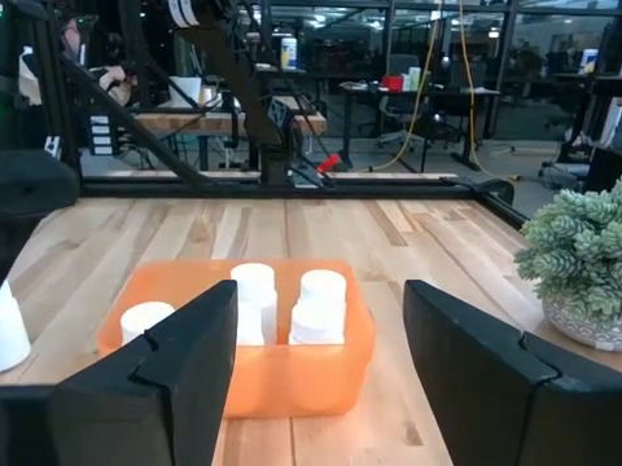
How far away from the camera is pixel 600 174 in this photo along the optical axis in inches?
114.27

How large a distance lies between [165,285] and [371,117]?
3.807 m

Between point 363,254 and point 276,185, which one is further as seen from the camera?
point 276,185

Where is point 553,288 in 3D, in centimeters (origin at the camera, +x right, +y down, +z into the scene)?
(21.2, 4.8, 37.8)

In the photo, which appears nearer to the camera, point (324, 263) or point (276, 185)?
point (324, 263)

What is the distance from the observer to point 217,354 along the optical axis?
3.36 inches

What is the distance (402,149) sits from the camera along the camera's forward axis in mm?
3936

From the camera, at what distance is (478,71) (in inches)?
152.15

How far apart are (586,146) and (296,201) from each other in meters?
3.897

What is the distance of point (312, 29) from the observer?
3675 millimetres

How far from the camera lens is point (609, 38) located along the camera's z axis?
139.99 inches

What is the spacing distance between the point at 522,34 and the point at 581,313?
4239 mm

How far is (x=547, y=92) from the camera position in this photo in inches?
155.89

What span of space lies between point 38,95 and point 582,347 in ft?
2.679

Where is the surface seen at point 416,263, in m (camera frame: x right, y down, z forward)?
(0.134, 0.039, 0.549)

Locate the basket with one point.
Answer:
[242, 369]

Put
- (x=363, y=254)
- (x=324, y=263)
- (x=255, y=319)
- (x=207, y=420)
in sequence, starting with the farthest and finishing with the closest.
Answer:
(x=363, y=254) → (x=324, y=263) → (x=255, y=319) → (x=207, y=420)

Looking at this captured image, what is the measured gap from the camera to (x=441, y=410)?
0.285 feet
